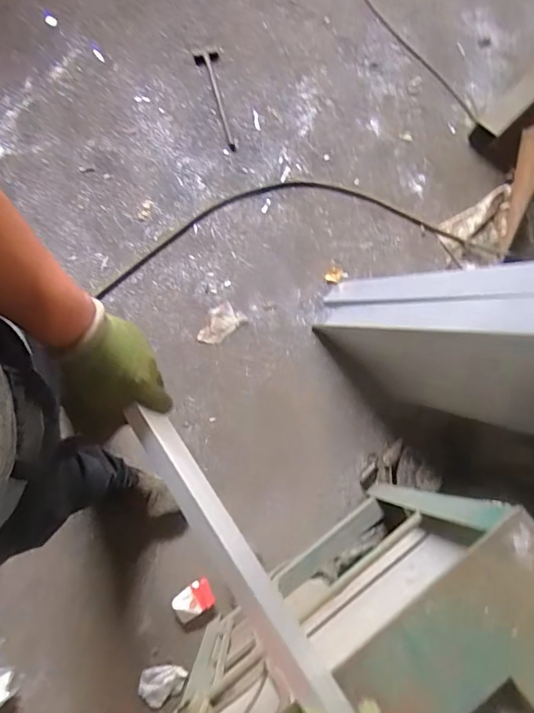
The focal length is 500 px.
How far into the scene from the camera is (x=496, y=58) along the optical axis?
6.027ft

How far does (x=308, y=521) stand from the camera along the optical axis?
4.512 ft

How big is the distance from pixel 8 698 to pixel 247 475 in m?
0.81

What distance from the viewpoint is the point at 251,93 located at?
5.451 ft

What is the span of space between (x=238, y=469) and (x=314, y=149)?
1060 millimetres

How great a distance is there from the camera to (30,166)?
1.64 m

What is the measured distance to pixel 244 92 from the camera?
166.7cm

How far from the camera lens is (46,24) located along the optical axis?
1.76m

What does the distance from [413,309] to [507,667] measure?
685 mm

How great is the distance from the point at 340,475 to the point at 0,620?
1003mm

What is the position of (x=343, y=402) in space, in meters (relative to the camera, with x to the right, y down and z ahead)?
(0.222, 0.133, 1.438)

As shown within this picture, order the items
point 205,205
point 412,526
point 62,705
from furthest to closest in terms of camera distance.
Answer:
1. point 205,205
2. point 62,705
3. point 412,526

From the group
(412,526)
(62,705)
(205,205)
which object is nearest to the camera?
(412,526)

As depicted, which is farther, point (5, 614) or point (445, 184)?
point (445, 184)

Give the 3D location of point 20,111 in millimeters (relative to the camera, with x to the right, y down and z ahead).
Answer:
(-848, -841, 1710)

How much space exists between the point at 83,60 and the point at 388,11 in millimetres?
1054

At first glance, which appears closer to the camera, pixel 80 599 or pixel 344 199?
pixel 80 599

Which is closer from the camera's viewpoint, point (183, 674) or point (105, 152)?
point (183, 674)

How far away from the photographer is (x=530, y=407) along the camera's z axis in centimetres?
92.3

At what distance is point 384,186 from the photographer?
5.264 feet

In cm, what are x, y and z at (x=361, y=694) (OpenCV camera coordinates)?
(10.8, 38.4, 56.6)

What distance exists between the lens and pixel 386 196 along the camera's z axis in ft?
5.23

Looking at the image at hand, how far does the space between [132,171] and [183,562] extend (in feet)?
4.04
